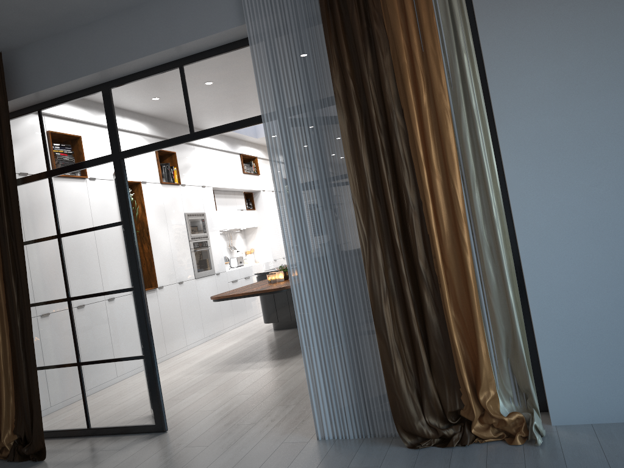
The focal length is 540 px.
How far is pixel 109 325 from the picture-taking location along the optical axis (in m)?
4.21

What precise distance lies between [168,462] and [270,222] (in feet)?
25.7

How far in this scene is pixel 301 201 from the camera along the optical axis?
3.41m

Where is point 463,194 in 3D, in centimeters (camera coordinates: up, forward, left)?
(14, 305, -86)

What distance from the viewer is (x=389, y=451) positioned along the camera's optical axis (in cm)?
301

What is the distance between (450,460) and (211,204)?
678 centimetres

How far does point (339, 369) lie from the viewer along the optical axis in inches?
130

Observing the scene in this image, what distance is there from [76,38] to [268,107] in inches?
65.7

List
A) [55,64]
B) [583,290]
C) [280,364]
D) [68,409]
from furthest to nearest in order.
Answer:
[280,364]
[68,409]
[55,64]
[583,290]

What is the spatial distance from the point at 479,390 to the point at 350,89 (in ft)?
6.01

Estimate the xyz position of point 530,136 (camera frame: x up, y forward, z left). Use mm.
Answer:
(459, 2988, -1208)

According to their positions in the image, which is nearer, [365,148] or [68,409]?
[365,148]

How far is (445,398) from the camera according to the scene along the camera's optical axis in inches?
119

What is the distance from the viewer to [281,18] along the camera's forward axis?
342cm

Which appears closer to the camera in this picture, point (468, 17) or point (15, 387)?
point (468, 17)

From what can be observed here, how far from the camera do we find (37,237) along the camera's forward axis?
4.43 m

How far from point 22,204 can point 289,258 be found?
2513 millimetres

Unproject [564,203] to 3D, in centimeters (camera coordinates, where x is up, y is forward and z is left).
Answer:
(9, 294, -137)

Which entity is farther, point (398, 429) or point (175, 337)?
point (175, 337)

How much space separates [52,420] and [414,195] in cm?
351

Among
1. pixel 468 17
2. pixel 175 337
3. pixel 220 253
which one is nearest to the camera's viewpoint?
pixel 468 17

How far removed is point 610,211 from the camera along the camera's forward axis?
287cm

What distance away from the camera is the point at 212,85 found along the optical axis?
12.7 ft
